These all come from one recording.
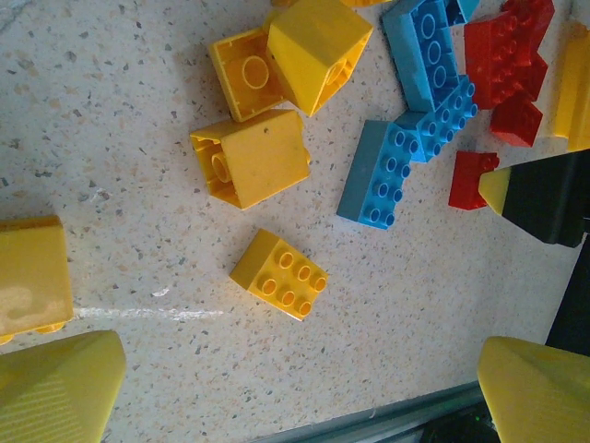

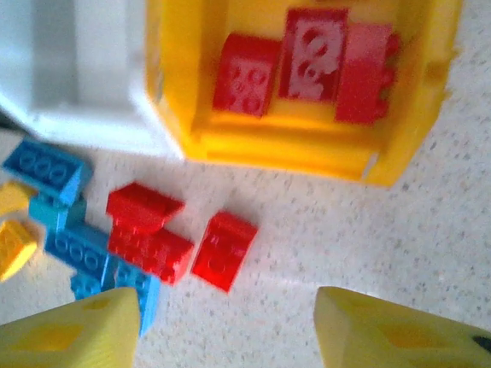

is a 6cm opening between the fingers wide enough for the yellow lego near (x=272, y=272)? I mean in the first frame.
yes
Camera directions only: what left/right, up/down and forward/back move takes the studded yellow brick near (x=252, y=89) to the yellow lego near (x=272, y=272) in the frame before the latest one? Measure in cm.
right: 0.7, then down: 8.2, then forward: 3.3
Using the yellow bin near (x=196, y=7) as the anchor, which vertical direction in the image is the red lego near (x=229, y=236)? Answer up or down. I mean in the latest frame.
down
